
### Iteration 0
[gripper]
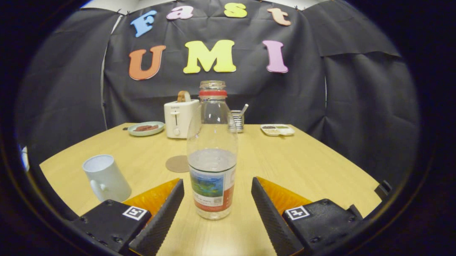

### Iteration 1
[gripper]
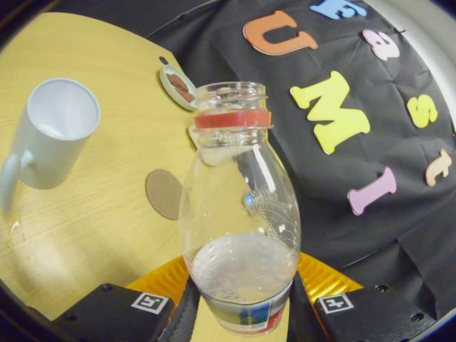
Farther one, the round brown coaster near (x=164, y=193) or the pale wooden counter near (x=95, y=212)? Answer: The round brown coaster is farther.
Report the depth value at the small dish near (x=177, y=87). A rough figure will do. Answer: 0.58 metres.
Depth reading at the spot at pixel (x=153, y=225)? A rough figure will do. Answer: The depth is 0.27 metres.
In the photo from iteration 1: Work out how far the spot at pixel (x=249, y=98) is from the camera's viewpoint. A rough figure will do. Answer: I'd estimate 0.08 metres.
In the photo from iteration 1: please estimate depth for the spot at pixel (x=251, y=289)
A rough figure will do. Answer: Maybe 0.08 metres.
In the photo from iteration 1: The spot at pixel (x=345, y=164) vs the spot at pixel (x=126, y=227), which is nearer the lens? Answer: The spot at pixel (x=126, y=227) is closer.
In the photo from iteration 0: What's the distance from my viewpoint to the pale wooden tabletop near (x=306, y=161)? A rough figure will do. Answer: Its depth is about 0.36 metres.
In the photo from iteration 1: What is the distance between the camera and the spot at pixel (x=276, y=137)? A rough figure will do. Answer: Approximately 0.76 metres.
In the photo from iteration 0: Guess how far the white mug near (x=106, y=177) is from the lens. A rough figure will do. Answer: It's roughly 0.15 metres from the lens.
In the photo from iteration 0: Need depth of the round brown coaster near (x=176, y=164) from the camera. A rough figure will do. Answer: It's roughly 0.34 metres from the lens.
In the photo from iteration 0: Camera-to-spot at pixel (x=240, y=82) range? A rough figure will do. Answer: I'd estimate 0.81 metres.
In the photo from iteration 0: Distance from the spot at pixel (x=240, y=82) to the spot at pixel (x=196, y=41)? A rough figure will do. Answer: Approximately 0.47 metres.
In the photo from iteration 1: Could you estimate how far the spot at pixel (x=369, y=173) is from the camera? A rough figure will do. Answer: I'd estimate 0.71 metres.
